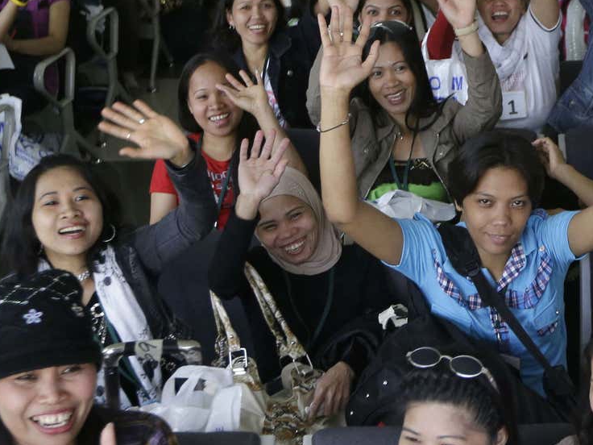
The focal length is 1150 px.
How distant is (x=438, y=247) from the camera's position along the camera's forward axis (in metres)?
2.55

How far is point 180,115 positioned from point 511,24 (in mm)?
1289

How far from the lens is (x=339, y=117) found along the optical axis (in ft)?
8.00

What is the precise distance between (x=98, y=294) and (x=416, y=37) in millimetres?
1379

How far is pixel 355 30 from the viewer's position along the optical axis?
3962 mm

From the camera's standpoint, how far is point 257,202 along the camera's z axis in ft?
8.48

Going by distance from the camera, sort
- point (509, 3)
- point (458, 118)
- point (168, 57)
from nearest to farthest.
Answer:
point (458, 118) → point (509, 3) → point (168, 57)

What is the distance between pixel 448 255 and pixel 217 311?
53 centimetres

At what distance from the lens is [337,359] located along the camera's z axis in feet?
8.79

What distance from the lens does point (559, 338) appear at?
8.54 ft

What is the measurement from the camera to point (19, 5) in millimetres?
4870

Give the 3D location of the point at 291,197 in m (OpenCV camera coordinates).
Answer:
(-0.01, -0.06, 2.77)

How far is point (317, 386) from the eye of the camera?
97.8 inches

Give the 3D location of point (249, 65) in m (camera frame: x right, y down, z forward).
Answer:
(-0.17, -0.55, 4.05)

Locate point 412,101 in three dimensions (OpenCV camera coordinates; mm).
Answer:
(338, -352, 3342)

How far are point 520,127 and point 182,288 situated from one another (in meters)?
1.58

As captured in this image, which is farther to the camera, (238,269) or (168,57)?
(168,57)

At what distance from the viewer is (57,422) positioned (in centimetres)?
183

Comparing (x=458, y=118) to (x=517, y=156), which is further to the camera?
(x=458, y=118)

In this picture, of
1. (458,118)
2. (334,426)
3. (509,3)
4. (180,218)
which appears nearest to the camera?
(334,426)

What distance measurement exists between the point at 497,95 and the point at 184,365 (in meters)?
1.39

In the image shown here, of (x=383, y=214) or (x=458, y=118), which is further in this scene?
(x=458, y=118)

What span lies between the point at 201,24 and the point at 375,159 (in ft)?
13.4
